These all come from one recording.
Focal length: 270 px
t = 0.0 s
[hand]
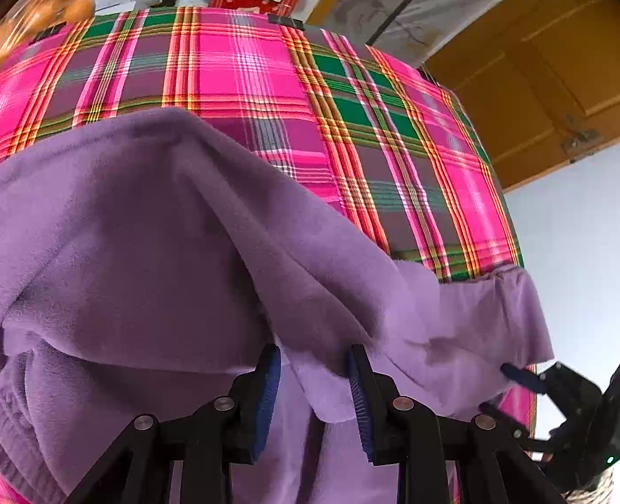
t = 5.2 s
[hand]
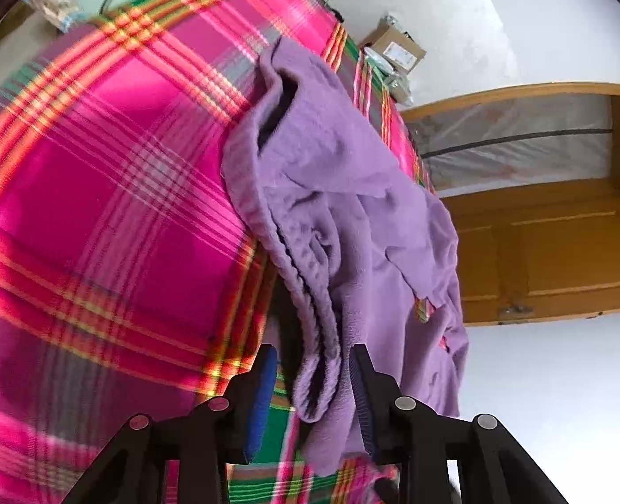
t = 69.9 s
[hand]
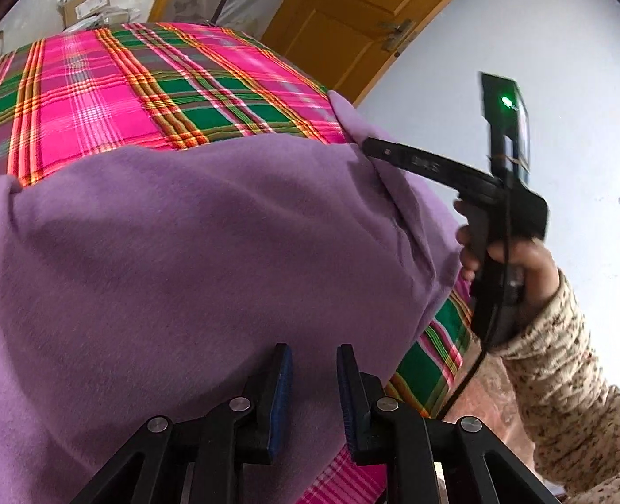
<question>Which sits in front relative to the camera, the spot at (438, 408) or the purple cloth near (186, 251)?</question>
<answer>The purple cloth near (186, 251).</answer>
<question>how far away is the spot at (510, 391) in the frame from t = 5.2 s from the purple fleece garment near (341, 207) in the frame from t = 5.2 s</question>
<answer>About 146.7 cm.</answer>
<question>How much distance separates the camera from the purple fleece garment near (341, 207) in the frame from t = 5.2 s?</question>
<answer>About 18.2 cm.</answer>
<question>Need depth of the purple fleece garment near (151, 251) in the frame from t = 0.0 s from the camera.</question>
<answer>About 12.2 cm.</answer>
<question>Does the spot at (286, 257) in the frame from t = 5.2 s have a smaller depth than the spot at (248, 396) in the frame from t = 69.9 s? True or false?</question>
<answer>False.</answer>
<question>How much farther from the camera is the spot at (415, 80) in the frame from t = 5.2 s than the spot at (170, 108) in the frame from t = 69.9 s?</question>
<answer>86.4 cm.</answer>
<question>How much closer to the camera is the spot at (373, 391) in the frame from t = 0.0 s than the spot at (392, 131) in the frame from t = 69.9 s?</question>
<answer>111.0 cm.</answer>
